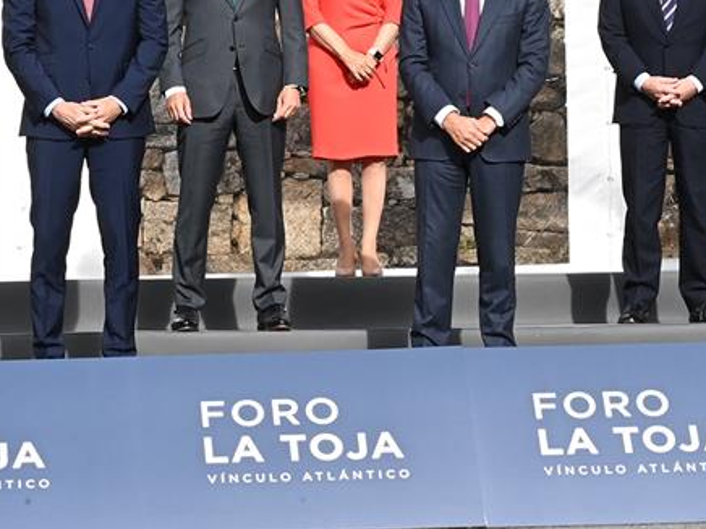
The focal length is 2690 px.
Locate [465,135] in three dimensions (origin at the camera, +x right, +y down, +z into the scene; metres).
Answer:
(0.37, -0.42, 8.77)

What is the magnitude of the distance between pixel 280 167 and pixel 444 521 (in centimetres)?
239

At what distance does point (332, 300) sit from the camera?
10096 mm

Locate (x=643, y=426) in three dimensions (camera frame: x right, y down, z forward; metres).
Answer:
(0.81, 0.45, 7.58)

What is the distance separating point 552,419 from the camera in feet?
24.8

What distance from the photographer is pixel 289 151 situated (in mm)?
11288

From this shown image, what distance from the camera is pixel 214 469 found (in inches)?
292

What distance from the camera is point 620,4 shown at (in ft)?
31.6

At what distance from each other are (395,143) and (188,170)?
3.17 feet

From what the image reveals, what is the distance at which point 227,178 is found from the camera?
11.3 m

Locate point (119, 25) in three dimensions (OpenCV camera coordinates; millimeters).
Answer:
(-761, -781, 8712)

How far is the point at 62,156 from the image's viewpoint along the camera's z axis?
341 inches

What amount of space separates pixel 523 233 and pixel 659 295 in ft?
4.30

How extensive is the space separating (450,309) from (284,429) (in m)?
1.62

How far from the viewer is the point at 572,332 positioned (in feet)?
29.6

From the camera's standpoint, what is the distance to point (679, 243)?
33.3ft
